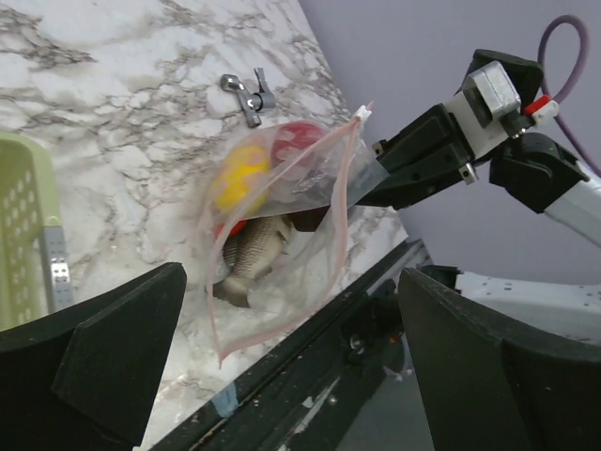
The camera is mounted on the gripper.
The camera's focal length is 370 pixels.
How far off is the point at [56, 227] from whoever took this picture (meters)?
0.238 meters.
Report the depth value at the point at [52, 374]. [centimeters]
7.2 centimeters.
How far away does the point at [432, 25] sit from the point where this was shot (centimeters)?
73.2 centimeters.
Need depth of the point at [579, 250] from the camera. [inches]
27.5 inches.
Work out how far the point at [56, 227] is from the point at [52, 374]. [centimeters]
20.2 centimeters.
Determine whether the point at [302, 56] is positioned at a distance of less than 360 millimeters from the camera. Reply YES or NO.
NO.
